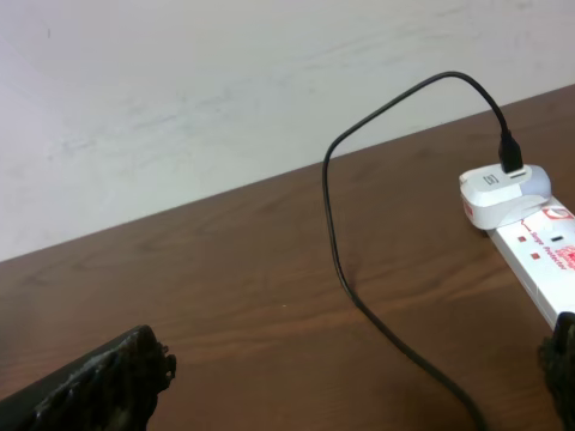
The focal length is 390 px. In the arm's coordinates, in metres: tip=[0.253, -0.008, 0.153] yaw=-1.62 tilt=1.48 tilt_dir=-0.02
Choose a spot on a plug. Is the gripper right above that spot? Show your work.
Plug: pixel (510, 156)
Going straight down, the gripper lands: below the image
Offset right in the image ≈ 0.117 m
Offset up in the image ≈ 0.241 m
Image right, in the arm's axes = (cos(yaw), sin(yaw)) = (cos(-1.62), sin(-1.62)) = (-0.049, -0.999)
Image up, in the arm's axes = (-sin(yaw), cos(yaw)) = (0.999, -0.049)
Move = offset right × image right + offset up × image up = 0.117 × (-0.049, -0.999) + 0.241 × (0.999, -0.049) = (0.235, -0.129) m
Goal = tip + move = (0.253, -0.008) + (0.235, -0.129) = (0.488, -0.137) m
Distance to move = √(0.235² + (-0.129)²) = 0.268 m
Lined up (within 0.02 m)? 0.268 ≥ 0.02, so no
